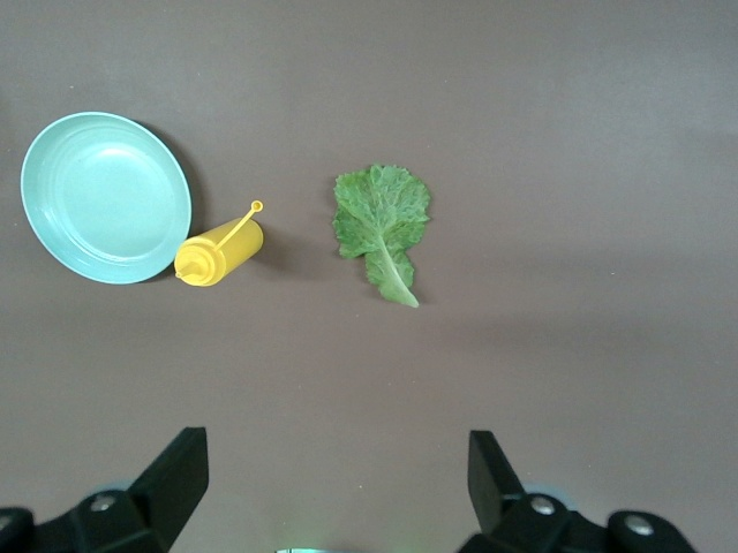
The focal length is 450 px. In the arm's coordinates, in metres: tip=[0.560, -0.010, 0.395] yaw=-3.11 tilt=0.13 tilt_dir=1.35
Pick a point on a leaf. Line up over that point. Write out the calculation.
Leaf: at (381, 219)
Spot straight below the gripper: (369, 253)
Gap right in the picture: about 0.014 m
Gap up in the picture: about 0.041 m
Picture right, in the arm's axes = (cos(yaw), sin(yaw)) = (cos(-3.11), sin(-3.11)) = (-1.000, -0.032)
Picture up, in the arm's axes = (-sin(yaw), cos(yaw)) = (0.032, -1.000)
Move = gap right * picture right + gap up * picture up = 0.014 * (-1.000, -0.032) + 0.041 * (0.032, -1.000) = (-0.013, -0.041) m
Target = tip + move = (0.560, -0.010) + (-0.013, -0.041) = (0.547, -0.051) m
Distance to move = sqrt((-0.013)^2 + (-0.041)^2) = 0.043 m
Already lined up (within 0.02 m)? 0.043 >= 0.02, so no
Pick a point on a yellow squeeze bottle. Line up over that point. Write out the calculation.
Yellow squeeze bottle: at (209, 256)
Spot straight below the gripper: (369, 253)
Gap right in the picture: about -0.140 m
Gap up in the picture: about 0.023 m
Picture right, in the arm's axes = (cos(yaw), sin(yaw)) = (cos(-3.11), sin(-3.11)) = (-1.000, -0.032)
Picture up, in the arm's axes = (-sin(yaw), cos(yaw)) = (0.032, -1.000)
Move = gap right * picture right + gap up * picture up = -0.140 * (-1.000, -0.032) + 0.023 * (0.032, -1.000) = (0.141, -0.019) m
Target = tip + move = (0.560, -0.010) + (0.141, -0.019) = (0.701, -0.029) m
Distance to move = sqrt(0.141^2 + (-0.019)^2) = 0.142 m
Already lined up (within 0.02 m)? 0.142 >= 0.02, so no
